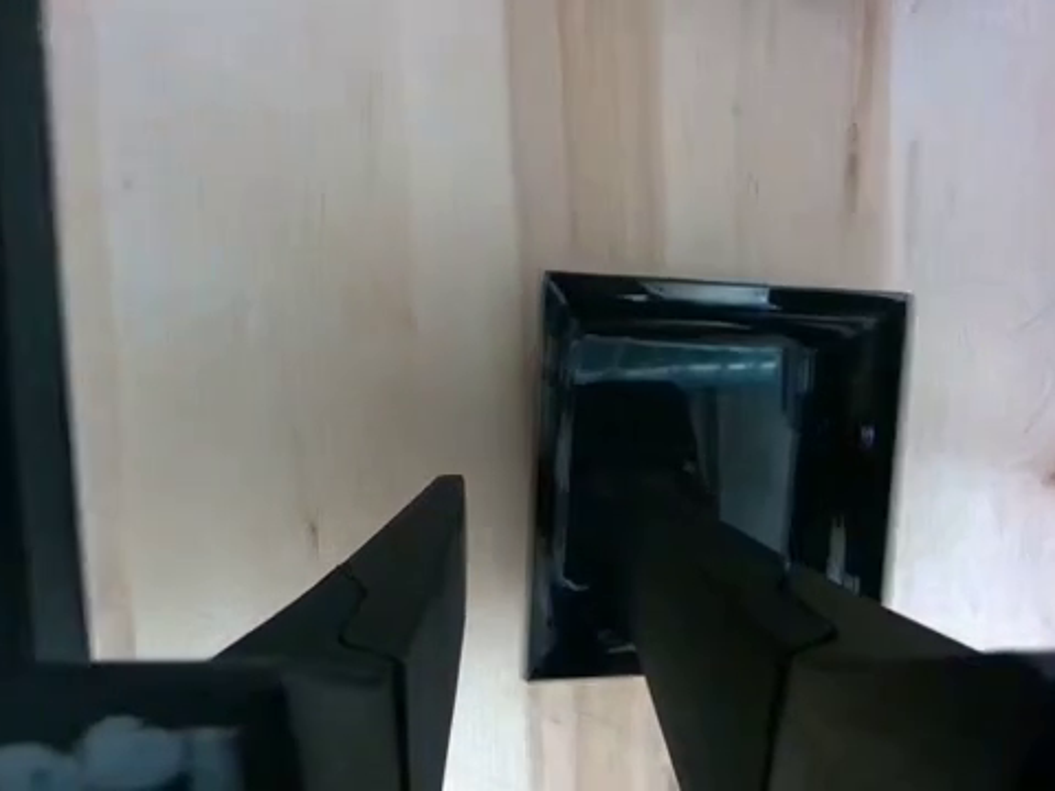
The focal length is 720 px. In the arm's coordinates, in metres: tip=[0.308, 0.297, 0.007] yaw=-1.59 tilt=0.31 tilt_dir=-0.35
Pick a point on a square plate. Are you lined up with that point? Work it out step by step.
Square plate: at (724, 475)
Where the gripper would land: (559, 514)
Error right in the picture: about 0.027 m
Error up in the picture: about 0.006 m
Picture right, in the arm's axes = (cos(yaw), sin(yaw)) = (cos(-1.59), sin(-1.59)) = (-0.019, -1.000)
Picture up, in the arm's axes = (-sin(yaw), cos(yaw)) = (1.000, -0.019)
Move = error right * picture right + error up * picture up = 0.027 * (-0.019, -1.000) + 0.006 * (1.000, -0.019) = (0.005, -0.027) m
Goal = tip + move = (0.308, 0.297) + (0.005, -0.027) = (0.313, 0.270) m
Length of the move = sqrt(0.005^2 + (-0.027)^2) = 0.027 m
Lined up (within 0.02 m)? 0.027 >= 0.02, so no
